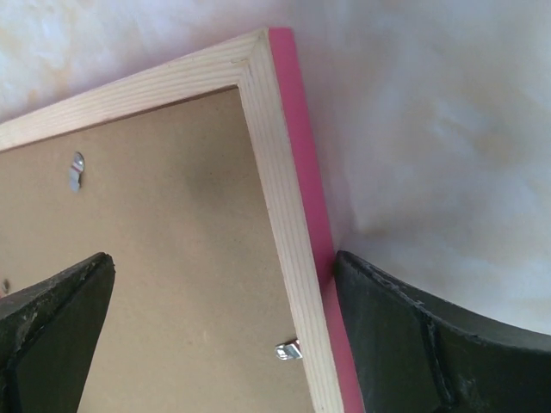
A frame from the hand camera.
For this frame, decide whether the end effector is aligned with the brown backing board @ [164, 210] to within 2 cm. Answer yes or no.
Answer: No.
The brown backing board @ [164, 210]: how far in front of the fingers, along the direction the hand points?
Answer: Around 38 mm to go.
